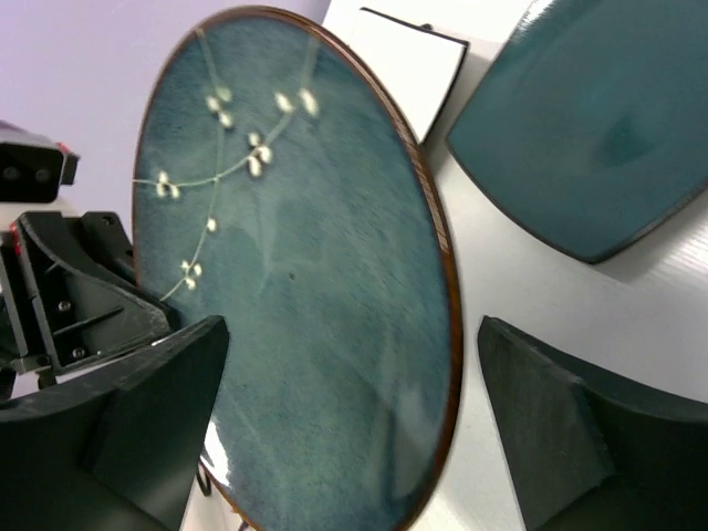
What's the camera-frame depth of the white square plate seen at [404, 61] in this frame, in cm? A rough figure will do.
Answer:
42 cm.
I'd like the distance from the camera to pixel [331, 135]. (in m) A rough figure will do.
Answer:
0.13 m.
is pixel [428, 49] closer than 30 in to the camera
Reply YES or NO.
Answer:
YES.
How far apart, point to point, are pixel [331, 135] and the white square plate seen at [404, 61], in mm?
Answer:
332 mm.
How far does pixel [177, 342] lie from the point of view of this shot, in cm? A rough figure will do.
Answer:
12 cm.
